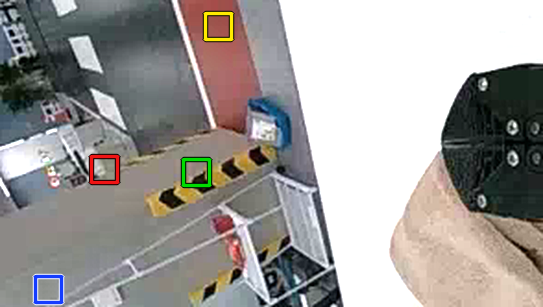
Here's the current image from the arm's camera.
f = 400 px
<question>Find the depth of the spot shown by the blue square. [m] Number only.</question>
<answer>1.97</answer>
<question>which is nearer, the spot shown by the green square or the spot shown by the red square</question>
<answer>spot shown by the green square</answer>
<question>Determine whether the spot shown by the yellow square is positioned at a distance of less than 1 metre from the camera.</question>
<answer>no</answer>
